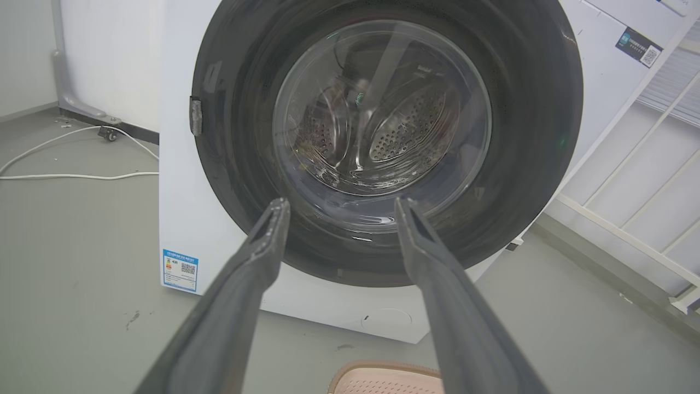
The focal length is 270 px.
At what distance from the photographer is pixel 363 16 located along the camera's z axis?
0.31m

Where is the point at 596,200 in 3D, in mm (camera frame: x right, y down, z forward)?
(1470, 74, 1538)

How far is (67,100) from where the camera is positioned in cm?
97.3

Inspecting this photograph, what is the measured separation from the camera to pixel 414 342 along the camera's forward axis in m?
0.69

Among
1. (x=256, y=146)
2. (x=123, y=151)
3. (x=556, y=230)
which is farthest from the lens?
(x=556, y=230)

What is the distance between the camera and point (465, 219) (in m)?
0.42

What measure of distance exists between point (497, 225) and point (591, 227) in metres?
1.75

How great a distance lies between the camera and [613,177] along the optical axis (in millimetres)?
1457

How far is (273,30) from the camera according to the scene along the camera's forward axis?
31.3 cm

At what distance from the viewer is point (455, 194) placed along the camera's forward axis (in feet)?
1.41

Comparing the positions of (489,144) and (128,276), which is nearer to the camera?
(489,144)

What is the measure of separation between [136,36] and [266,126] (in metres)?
0.86

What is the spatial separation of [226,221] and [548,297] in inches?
49.97

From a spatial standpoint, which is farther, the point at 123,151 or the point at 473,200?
the point at 123,151

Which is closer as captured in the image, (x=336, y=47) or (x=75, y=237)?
(x=336, y=47)

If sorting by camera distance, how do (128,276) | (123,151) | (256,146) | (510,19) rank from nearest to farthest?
(510,19), (256,146), (128,276), (123,151)

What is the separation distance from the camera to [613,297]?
1.23 metres

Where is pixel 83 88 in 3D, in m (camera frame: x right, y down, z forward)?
(-1.009, -0.374, 0.960)

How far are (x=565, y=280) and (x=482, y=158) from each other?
49.98 inches

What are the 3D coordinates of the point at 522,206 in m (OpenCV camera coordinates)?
(0.256, 0.027, 0.391)

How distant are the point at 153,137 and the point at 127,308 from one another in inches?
29.80

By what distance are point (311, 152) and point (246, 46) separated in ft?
0.61

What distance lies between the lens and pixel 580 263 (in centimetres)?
139.6
